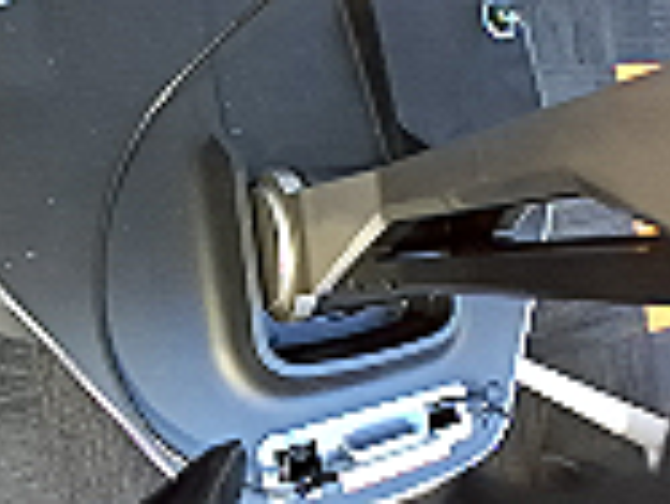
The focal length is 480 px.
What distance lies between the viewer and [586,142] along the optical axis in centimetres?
17.0

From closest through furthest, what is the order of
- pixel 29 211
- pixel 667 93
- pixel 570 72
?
pixel 667 93
pixel 29 211
pixel 570 72

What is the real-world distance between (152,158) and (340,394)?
0.274 meters

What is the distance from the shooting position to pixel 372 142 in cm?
56.6

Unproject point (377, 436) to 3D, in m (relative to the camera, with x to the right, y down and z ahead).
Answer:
(0.040, 0.175, 0.452)

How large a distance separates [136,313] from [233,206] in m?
0.123

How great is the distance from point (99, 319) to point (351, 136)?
1.097 feet

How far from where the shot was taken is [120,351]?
1.240ft

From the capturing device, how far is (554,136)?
18.0 cm

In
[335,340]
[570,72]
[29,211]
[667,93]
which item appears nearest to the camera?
[667,93]

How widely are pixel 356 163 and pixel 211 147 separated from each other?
0.570 ft

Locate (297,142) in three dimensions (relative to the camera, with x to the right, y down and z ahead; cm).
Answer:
(-4.2, -12.0, 52.7)

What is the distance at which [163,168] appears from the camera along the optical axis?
1.388 ft

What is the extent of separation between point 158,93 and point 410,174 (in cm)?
28.8

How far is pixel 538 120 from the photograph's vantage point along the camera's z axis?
18.6 cm

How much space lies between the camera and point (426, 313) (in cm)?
51.5

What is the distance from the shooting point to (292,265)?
35.6 centimetres

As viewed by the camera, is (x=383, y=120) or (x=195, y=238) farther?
(x=383, y=120)

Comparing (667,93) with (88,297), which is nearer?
(667,93)

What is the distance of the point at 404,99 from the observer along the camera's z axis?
0.564m

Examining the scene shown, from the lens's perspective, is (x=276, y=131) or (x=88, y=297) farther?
(x=276, y=131)

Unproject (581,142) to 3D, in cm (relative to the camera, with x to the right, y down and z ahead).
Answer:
(8.4, -3.8, 17.1)

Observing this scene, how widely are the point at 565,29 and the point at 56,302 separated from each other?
1.168 metres
